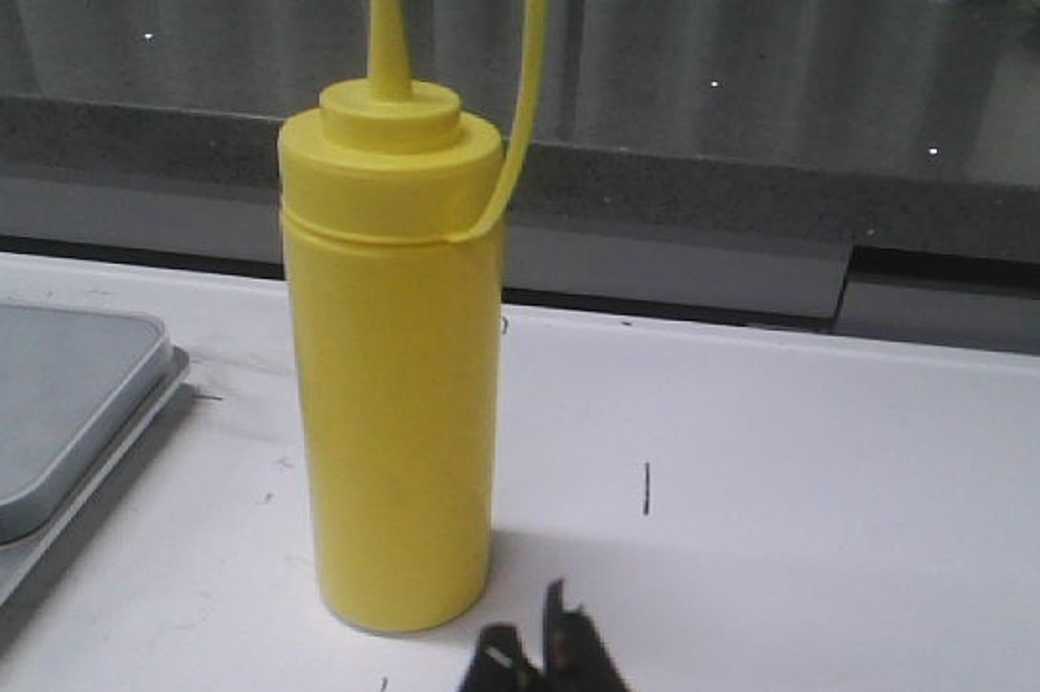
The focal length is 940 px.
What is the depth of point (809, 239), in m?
0.50
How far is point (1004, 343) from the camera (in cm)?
52.9
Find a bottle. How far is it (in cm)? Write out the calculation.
Position in the image: (404, 366)
Edges: (292, 298), (499, 321)
Span in the image = sqrt((499 - 292)^2 + (321 - 298)^2) = 208 px
Real span: about 5.9 cm
Depth = focal length * real span / span in the image = 940 * 5.9 / 208 = 26.7 cm
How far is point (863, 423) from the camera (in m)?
0.46
